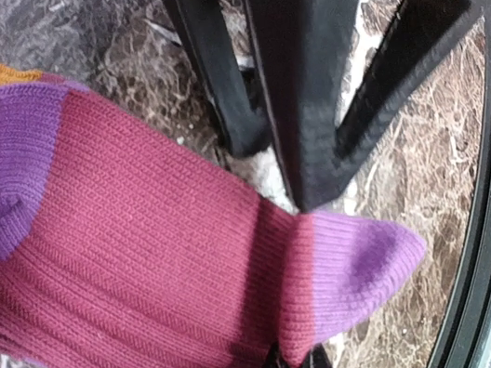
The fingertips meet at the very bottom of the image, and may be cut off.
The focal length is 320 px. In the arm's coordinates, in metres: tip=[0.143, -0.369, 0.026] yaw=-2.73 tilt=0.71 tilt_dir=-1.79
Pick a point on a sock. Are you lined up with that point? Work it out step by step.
Sock: pixel (153, 278)
Going straight down, the gripper lands at: (275, 335)
Error right in the picture ≈ -0.041 m
Error up in the picture ≈ 0.026 m
Picture right, in the arm's axes = (cos(yaw), sin(yaw)) = (cos(-2.73), sin(-2.73)) = (-0.916, -0.400)
Picture up, in the arm's axes = (-sin(yaw), cos(yaw)) = (0.400, -0.916)
Move = error right · picture right + error up · picture up = -0.041 · (-0.916, -0.400) + 0.026 · (0.400, -0.916) = (0.048, -0.007) m
Target = tip + move = (0.143, -0.369) + (0.048, -0.007) = (0.191, -0.376) m
Length of the move = √(0.048² + (-0.007)²) = 0.049 m
Lined up (within 0.02 m)? 0.049 ≥ 0.02, so no
